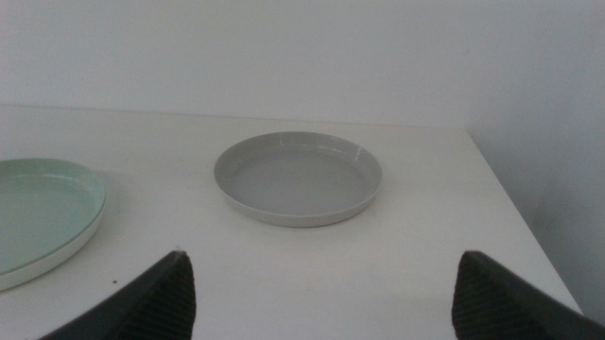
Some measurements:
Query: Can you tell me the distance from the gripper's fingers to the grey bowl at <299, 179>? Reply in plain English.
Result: Estimated at 356 mm.
